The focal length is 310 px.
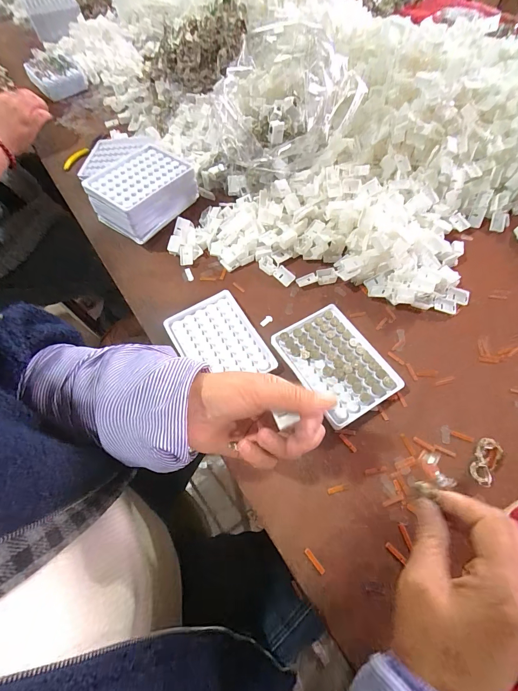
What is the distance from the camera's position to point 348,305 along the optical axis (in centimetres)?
41.6

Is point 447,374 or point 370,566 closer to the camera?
point 370,566

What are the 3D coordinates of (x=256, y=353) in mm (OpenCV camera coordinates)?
(-3, 10, 375)

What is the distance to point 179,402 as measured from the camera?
0.236 meters

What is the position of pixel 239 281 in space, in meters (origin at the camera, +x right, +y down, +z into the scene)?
(-0.027, -0.091, 0.443)

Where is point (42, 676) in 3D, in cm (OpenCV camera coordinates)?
(-11.6, 17.8, 16.9)

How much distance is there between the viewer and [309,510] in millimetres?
297

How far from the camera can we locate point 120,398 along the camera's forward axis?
0.250 m

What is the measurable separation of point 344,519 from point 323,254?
0.329 metres

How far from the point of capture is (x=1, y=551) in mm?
189

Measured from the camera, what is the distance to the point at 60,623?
0.208 m

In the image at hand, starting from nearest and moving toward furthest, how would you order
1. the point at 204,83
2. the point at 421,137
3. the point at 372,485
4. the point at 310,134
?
the point at 372,485 < the point at 310,134 < the point at 421,137 < the point at 204,83

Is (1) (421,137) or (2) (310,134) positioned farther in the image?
(1) (421,137)

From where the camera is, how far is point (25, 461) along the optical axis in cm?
20.7

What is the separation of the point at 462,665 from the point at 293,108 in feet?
2.023

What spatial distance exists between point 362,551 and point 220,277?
358 millimetres

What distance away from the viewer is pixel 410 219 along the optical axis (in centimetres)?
44.8

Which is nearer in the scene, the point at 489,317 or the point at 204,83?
the point at 489,317

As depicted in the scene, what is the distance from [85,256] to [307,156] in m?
0.577

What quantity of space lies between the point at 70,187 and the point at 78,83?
1.240 feet

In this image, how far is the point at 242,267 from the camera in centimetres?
45.1

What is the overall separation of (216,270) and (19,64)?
1038 millimetres

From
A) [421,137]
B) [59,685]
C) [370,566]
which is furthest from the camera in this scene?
[421,137]
